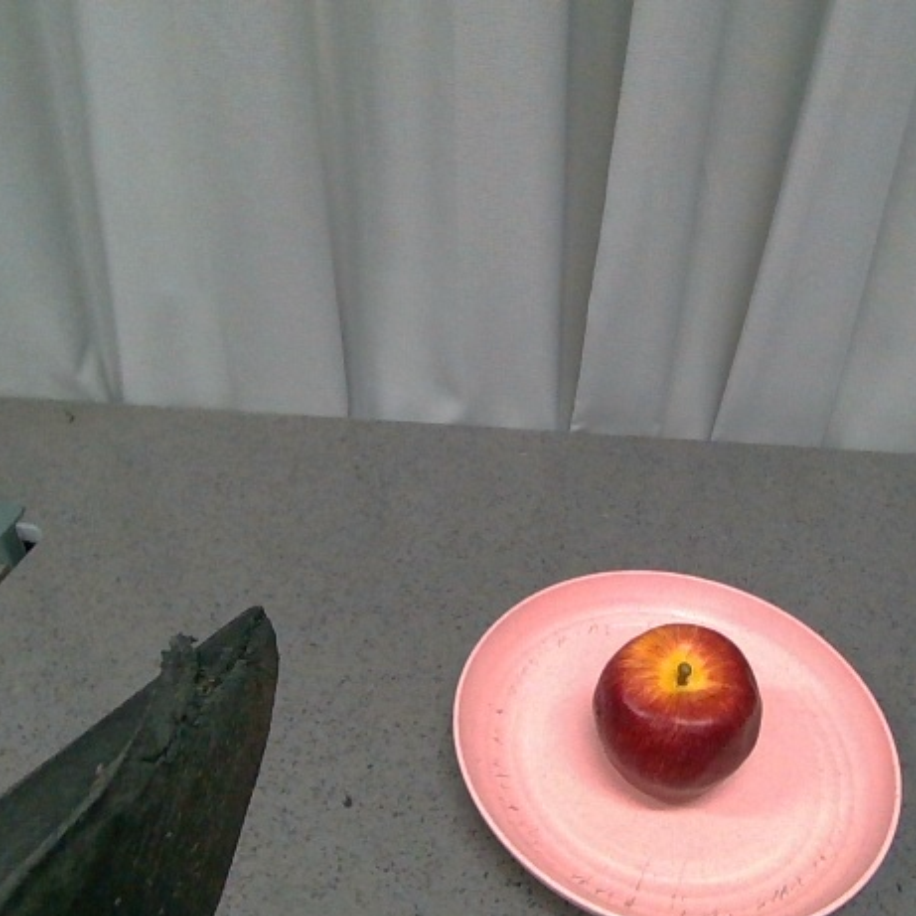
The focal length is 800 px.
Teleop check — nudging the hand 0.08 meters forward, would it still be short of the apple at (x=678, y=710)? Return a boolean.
true
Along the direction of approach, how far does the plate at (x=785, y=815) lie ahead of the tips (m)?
0.180 meters
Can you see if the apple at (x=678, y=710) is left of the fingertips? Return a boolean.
false
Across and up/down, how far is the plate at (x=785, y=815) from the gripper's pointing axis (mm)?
120 millimeters to the right; 270 millimeters down
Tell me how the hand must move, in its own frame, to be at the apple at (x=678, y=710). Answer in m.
0.060 meters to the right; 0.201 meters down; 0.183 meters forward
